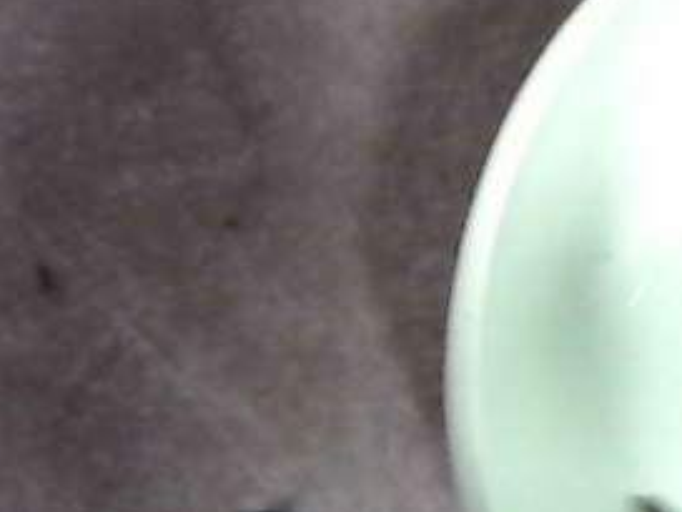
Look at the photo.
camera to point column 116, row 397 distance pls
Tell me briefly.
Looks like 17.8 cm.

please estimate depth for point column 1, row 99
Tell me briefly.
Maybe 18.2 cm.

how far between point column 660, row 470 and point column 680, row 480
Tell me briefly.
roughly 0.4 cm

